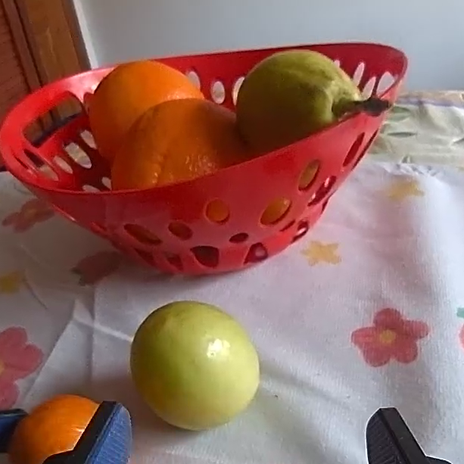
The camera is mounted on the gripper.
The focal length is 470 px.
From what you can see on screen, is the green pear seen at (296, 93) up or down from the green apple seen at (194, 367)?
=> Up
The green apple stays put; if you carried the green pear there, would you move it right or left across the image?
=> Left
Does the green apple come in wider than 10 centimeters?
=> No
